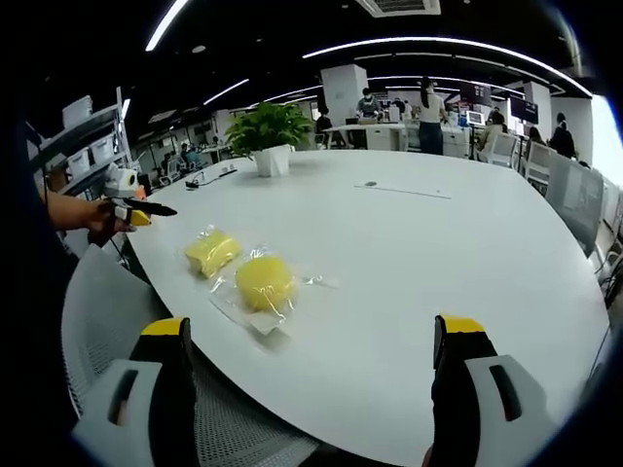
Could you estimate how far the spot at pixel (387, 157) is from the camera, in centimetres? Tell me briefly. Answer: Somewhere near 90.1 centimeters.
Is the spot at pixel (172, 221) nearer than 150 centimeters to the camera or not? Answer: Yes.
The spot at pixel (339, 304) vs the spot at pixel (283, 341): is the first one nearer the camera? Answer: No.
